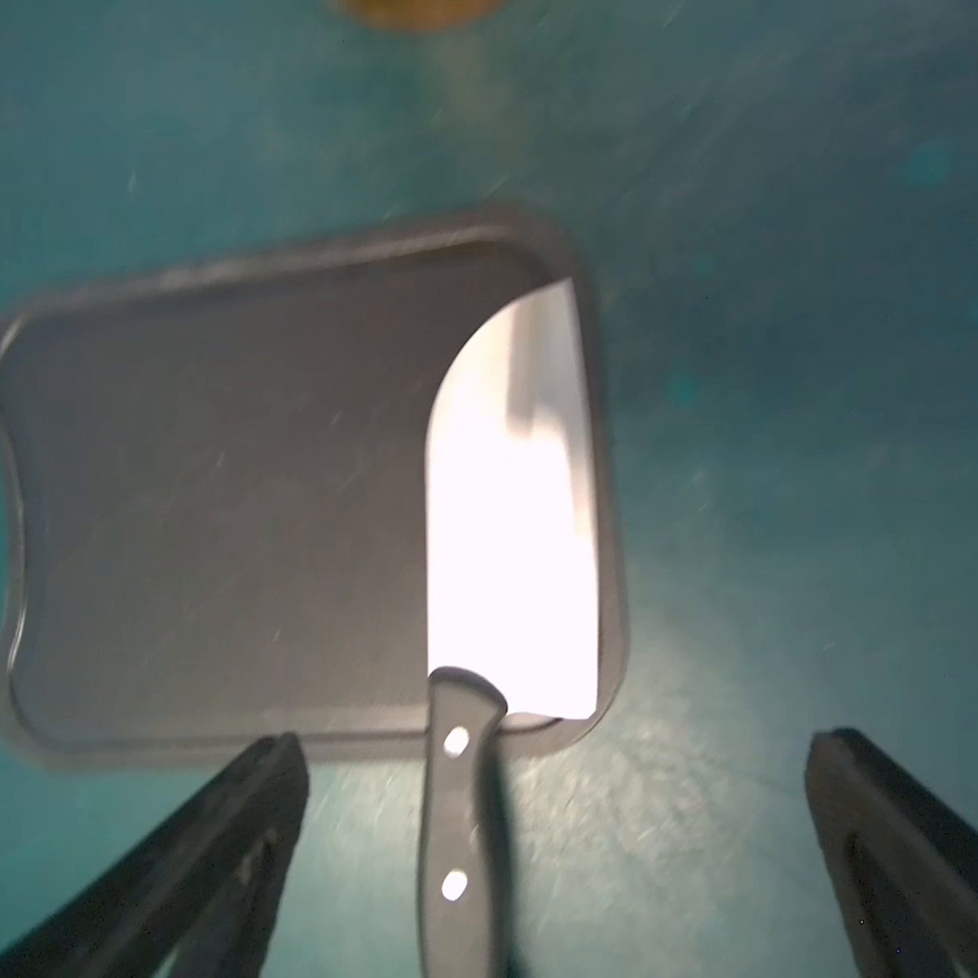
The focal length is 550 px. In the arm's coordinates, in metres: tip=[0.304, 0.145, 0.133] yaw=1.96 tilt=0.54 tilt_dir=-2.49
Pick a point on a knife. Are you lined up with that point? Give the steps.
Knife: pixel (507, 508)
Spot straight below the gripper: (603, 632)
Error right in the image ≈ -0.040 m
Error up in the image ≈ 0.045 m
Image right, in the arm's axes = (cos(yaw), sin(yaw)) = (cos(1.96), sin(1.96)) = (-0.379, 0.925)
Image up, in the arm's axes = (-sin(yaw), cos(yaw)) = (-0.925, -0.379)
Move = error right × image right + error up × image up = -0.040 × (-0.379, 0.925) + 0.045 × (-0.925, -0.379) = (-0.026, -0.054) m
New position = tip + move = (0.304, 0.145) + (-0.026, -0.054) = (0.278, 0.091) m
Length of the move = √((-0.026)² + (-0.054)²) = 0.060 m
Lined up (within 0.02 m)? 0.060 ≥ 0.02, so no
